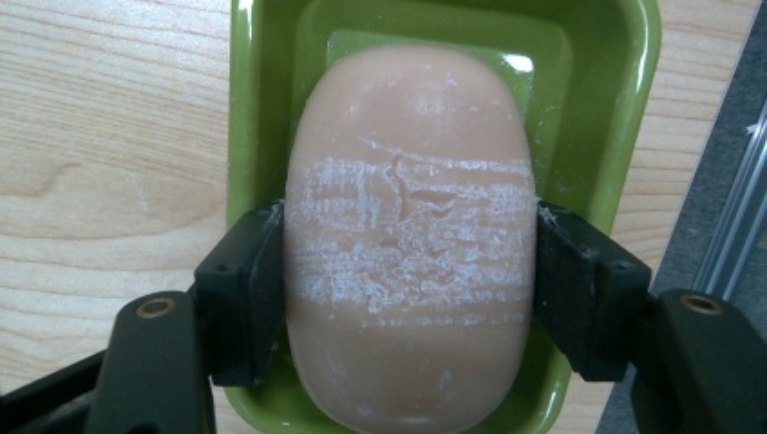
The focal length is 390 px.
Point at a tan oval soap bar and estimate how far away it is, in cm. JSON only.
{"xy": [411, 194], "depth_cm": 7.6}
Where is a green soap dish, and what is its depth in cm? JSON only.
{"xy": [570, 49], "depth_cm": 10.9}
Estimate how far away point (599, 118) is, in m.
0.10
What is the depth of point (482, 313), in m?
0.08
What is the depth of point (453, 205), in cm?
7.7
